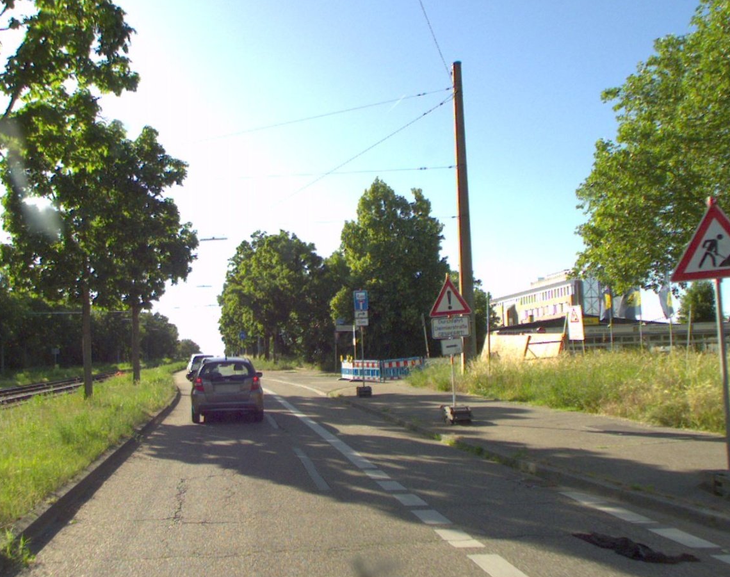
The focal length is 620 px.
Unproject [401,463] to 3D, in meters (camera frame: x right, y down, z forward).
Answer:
(0.46, 2.42, 8.85)

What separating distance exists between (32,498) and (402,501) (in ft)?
12.2

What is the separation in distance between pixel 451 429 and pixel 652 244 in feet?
62.3

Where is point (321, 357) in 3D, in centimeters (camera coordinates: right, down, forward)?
(-386, 560, 5205)

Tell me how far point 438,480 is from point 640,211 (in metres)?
22.9

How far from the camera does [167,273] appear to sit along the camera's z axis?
83.4 feet

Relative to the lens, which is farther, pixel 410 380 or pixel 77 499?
pixel 410 380

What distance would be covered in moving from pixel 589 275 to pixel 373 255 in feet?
55.6

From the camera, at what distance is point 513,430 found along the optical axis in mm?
11715

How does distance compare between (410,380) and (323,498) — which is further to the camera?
(410,380)

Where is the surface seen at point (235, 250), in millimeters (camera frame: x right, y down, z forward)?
(-13066, -3823, 61392)

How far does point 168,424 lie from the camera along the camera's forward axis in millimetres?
13119

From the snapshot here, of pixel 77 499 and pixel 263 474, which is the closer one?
pixel 77 499

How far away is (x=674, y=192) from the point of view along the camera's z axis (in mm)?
28032

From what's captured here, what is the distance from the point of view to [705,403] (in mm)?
11362

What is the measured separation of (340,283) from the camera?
1991 inches

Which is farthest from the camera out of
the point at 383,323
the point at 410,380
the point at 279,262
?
the point at 279,262

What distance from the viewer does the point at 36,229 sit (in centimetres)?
1426

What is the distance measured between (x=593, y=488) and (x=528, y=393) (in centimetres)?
1013

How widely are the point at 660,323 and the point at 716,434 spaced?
48583 millimetres

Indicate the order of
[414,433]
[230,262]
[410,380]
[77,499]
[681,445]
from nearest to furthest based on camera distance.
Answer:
[77,499]
[681,445]
[414,433]
[410,380]
[230,262]

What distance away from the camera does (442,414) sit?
13434 millimetres

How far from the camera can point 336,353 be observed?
153ft
